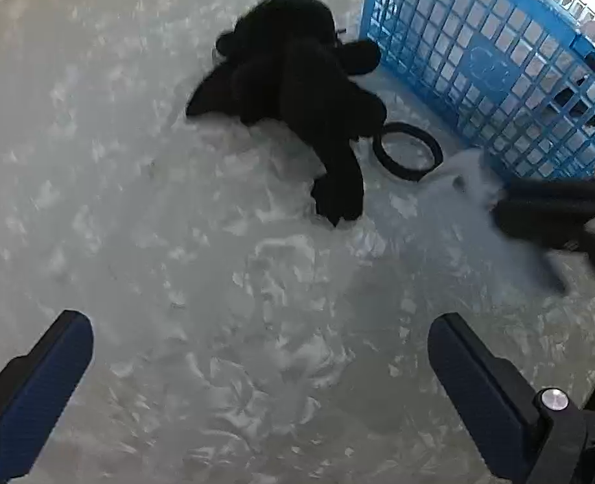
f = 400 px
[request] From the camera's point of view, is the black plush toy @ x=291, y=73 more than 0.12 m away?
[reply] Yes.
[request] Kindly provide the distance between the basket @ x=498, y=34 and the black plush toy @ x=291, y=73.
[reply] 0.122 m.
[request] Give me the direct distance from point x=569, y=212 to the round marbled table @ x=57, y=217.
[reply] 0.244 m.
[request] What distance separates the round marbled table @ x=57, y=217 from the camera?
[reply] 0.190 m.
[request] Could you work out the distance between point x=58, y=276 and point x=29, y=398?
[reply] 0.131 m.
